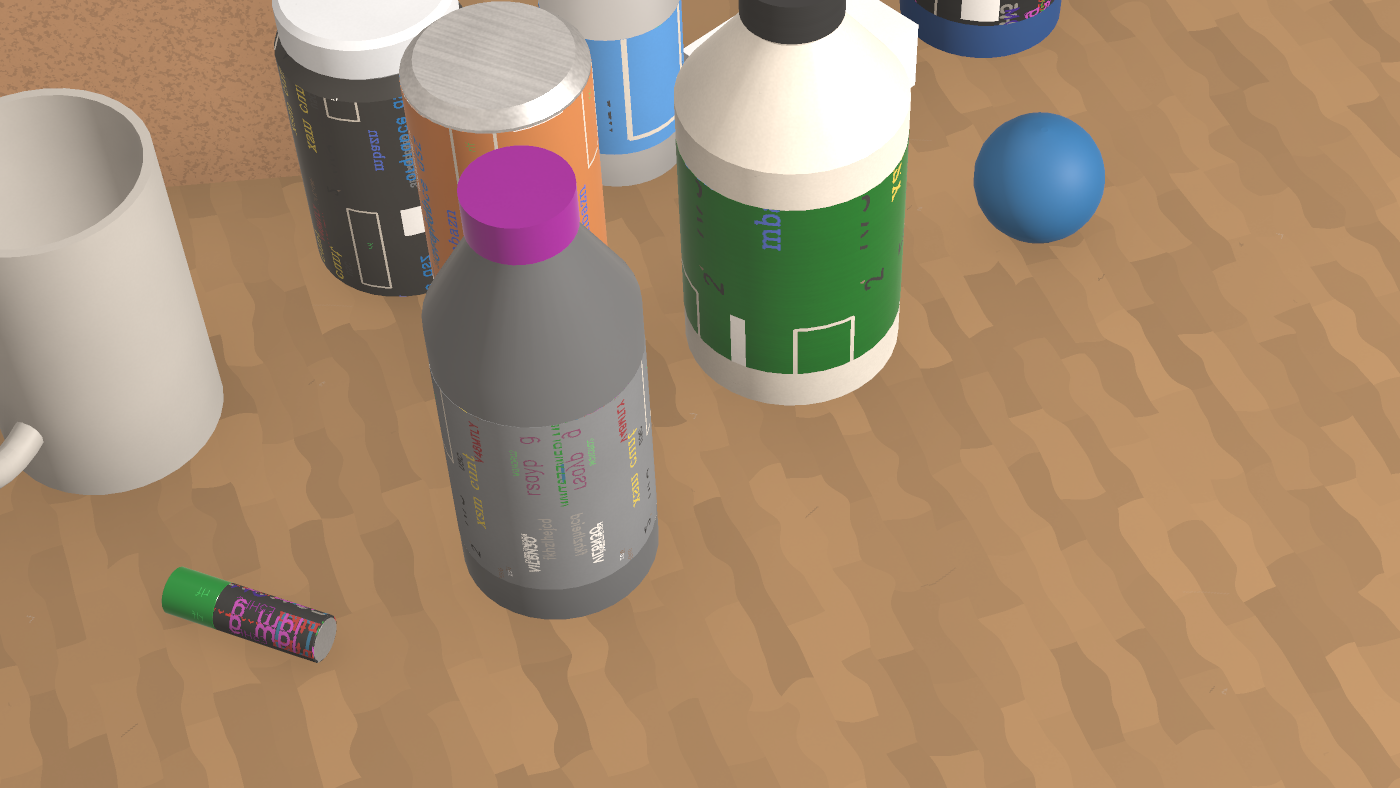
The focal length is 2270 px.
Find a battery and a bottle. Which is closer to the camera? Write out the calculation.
Battery: at (249, 614), depth ~ 65.0 cm
Bottle: at (542, 394), depth ~ 58.6 cm
Depths: 58.6 < 65.0
Answer: bottle
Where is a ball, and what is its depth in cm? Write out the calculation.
Pixel: (1039, 177)
Edges: (976, 193), (1102, 162)
Apparent span = sqrt((1102 - 976)**2 + (193 - 162)**2) = 130 px
True span ~ 4.1 cm
Depth = focal length * true span / apparent span = 2270 * 4.1 / 130 = 71.6 cm
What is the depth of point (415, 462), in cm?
70.2
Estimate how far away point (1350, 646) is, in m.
0.648
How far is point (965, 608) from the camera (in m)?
0.660
